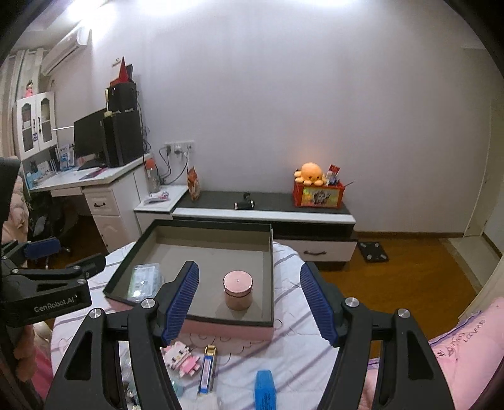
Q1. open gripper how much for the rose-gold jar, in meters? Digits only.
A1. 0.041

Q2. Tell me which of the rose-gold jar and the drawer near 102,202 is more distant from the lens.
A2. drawer

